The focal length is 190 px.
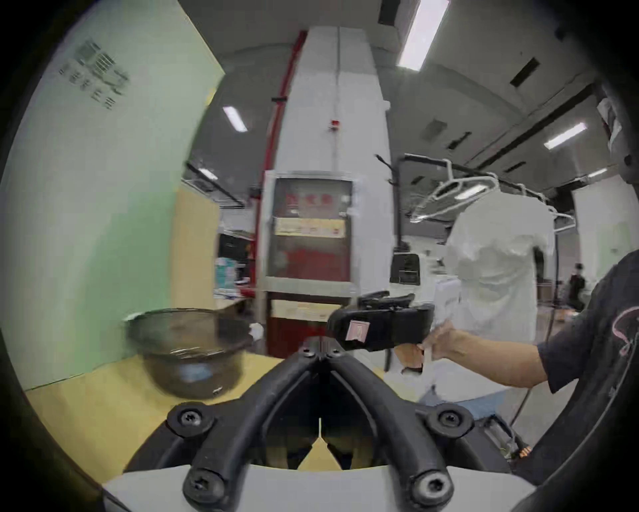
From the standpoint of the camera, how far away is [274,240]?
4.147 feet

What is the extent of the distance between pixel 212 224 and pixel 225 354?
2.410 ft

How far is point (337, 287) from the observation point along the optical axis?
1.23 m

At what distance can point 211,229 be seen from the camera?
0.87 m

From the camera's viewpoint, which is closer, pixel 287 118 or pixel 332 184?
pixel 332 184

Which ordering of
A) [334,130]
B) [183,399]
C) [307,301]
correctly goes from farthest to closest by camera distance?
[334,130], [307,301], [183,399]

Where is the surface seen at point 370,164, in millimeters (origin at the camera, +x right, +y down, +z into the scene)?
(426, -783, 1454)

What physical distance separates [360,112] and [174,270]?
1.95 m

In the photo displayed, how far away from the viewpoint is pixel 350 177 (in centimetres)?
124.5

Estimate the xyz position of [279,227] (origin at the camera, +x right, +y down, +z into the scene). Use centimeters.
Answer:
(-27.5, -20.4, 126.4)

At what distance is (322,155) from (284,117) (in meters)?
0.62

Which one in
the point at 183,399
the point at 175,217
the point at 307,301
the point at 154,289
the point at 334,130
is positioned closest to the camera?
the point at 183,399

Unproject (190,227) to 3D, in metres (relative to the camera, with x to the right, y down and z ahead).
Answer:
(-0.560, -0.128, 0.696)

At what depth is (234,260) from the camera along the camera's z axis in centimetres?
183.6

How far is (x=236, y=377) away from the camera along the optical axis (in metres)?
0.39

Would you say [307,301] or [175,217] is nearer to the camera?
[175,217]

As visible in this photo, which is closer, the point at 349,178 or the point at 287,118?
the point at 349,178

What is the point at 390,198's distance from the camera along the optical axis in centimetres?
144.2

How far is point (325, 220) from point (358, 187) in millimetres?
330

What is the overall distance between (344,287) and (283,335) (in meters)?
0.55

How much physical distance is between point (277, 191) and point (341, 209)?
18.51 inches

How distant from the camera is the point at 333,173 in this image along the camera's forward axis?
125.3 centimetres

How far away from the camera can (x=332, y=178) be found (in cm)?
125.1
